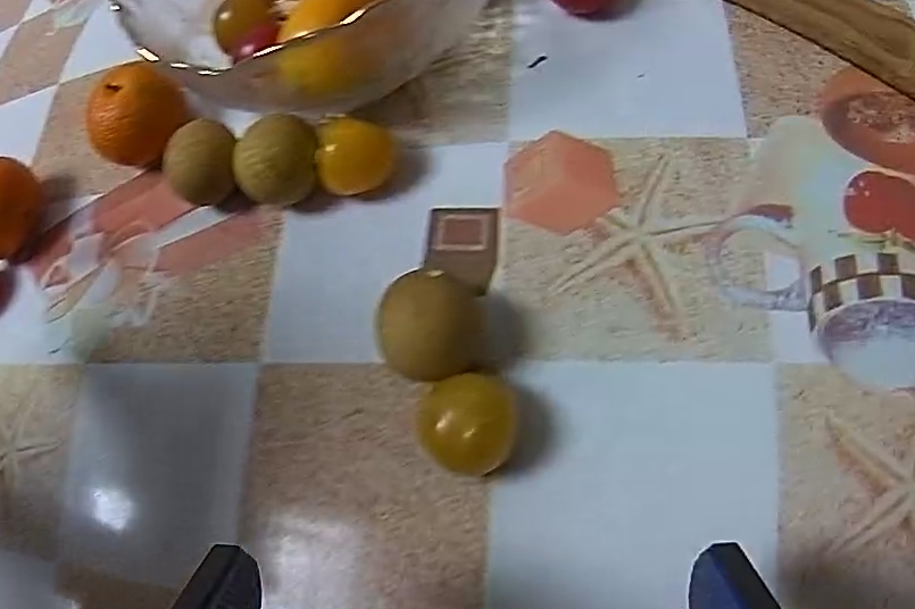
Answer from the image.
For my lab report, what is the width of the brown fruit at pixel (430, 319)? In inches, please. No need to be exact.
1 inch
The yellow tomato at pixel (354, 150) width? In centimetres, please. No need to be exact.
2 centimetres
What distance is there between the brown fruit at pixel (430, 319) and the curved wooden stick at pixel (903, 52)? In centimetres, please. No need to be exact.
16 centimetres
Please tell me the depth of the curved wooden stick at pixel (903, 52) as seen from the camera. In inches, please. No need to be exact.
6 inches
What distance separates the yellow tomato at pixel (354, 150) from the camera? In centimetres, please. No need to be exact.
18 centimetres
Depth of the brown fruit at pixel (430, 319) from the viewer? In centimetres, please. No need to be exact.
15 centimetres
